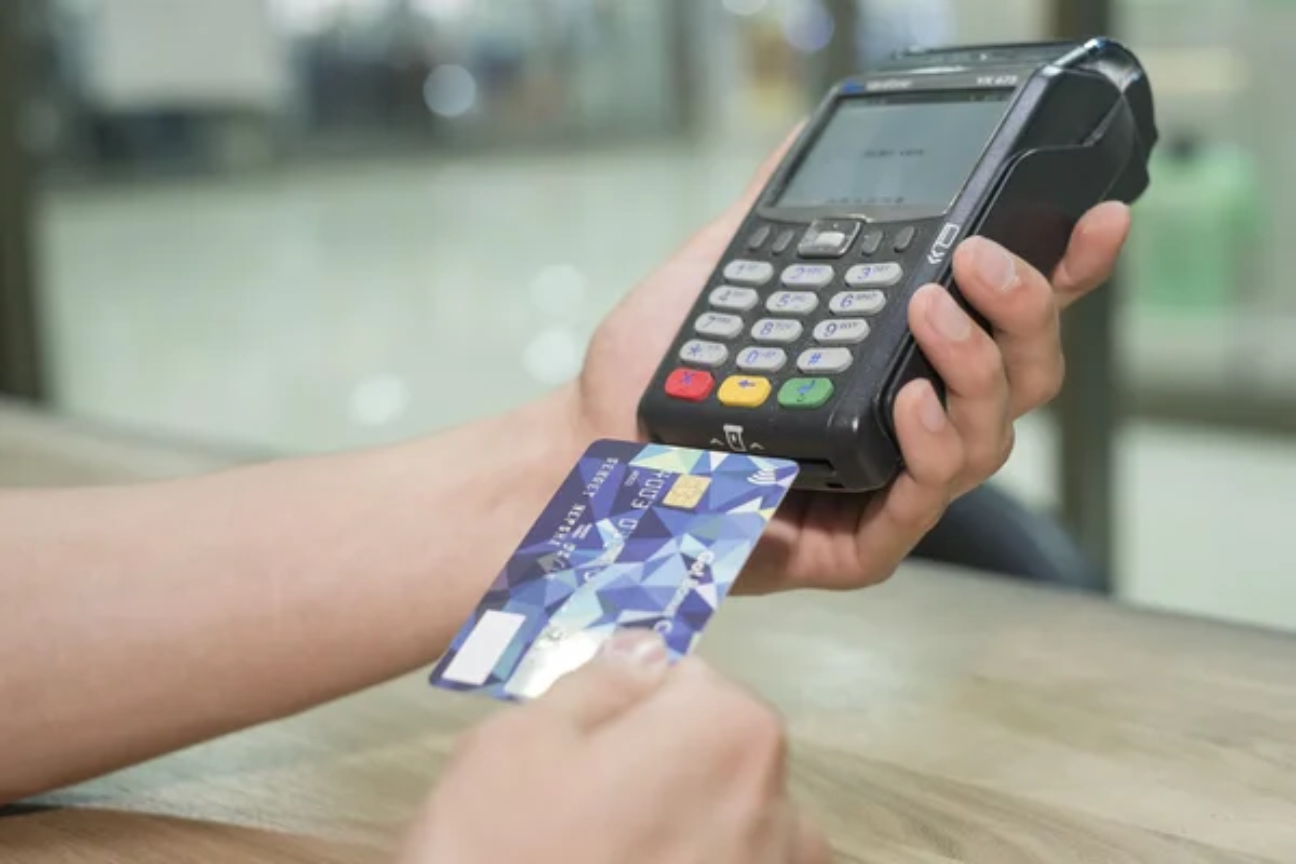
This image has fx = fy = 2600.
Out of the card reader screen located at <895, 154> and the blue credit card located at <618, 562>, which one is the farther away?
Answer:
That would be the card reader screen.
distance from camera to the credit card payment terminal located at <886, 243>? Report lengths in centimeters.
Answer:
I'd say 62.9 cm.
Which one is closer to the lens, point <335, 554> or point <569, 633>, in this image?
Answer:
The nearer one is point <569, 633>.
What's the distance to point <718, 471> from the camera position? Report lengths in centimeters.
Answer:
59.1 cm from the camera.
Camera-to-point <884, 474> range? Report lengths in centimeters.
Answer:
The depth is 59.7 cm.
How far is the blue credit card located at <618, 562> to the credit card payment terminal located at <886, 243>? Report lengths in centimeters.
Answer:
Estimated: 11.5 cm.
